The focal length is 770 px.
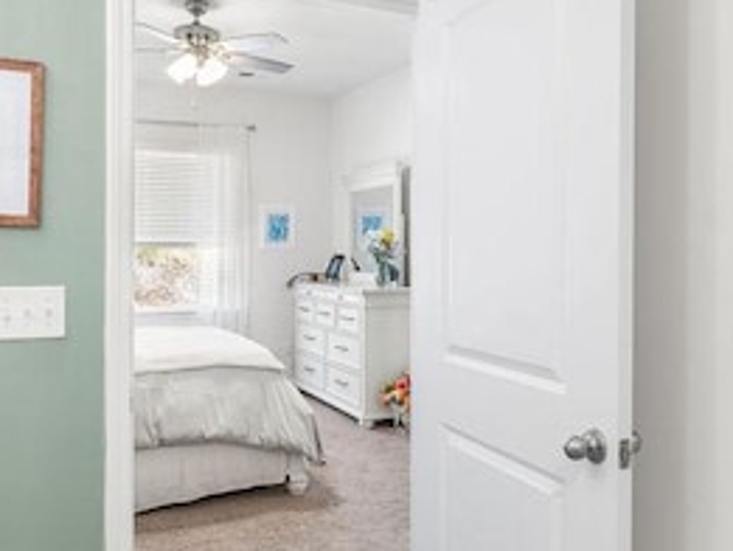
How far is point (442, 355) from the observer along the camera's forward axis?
2020 millimetres

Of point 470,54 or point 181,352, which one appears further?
point 181,352

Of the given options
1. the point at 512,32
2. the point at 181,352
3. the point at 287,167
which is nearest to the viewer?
the point at 512,32

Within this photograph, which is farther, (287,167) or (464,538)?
(287,167)

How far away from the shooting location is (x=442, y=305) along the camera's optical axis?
2019 millimetres

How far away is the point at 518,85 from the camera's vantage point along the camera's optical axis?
1696mm

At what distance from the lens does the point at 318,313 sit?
6.18 meters

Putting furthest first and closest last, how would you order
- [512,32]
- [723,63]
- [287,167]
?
[287,167], [512,32], [723,63]

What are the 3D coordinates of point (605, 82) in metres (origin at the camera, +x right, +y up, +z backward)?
(0.44, 0.35, -1.43)

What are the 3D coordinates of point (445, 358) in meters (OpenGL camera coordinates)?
(0.20, -0.21, -2.01)

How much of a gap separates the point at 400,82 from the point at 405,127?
1.23ft

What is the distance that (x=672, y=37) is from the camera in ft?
5.08

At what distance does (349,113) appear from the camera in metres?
6.52

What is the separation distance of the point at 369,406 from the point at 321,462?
1.33m

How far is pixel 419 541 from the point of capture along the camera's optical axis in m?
2.18

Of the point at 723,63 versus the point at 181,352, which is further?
the point at 181,352

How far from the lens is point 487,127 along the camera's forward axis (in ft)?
5.94

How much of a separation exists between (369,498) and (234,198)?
3.25 metres

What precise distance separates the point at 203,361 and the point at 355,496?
3.42 ft

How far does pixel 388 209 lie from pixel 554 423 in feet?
14.6

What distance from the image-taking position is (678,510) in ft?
5.07

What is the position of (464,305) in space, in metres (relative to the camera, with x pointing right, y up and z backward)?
(0.24, -0.07, -1.91)

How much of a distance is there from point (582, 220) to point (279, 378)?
2829 mm
